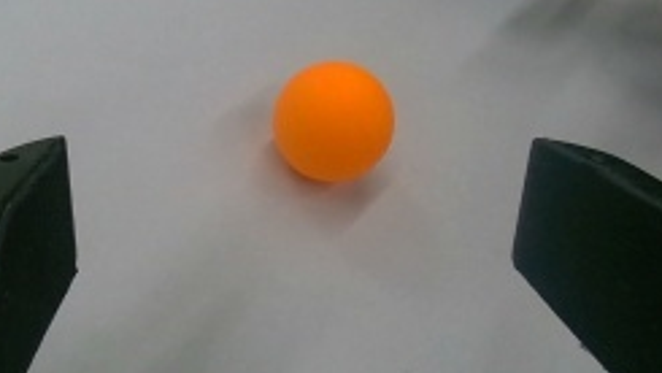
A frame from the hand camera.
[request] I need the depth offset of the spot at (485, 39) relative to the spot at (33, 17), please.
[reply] The depth of the spot at (485, 39) minus the depth of the spot at (33, 17) comes out to 3.6in.
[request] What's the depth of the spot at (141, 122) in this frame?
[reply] The spot at (141, 122) sits 7.8in from the camera.
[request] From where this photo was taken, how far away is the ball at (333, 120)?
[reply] The camera sees the ball at (333, 120) at a depth of 7.2in.
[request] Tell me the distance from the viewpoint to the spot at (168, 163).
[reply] Seen from the camera, the spot at (168, 163) lies at a depth of 7.6in.
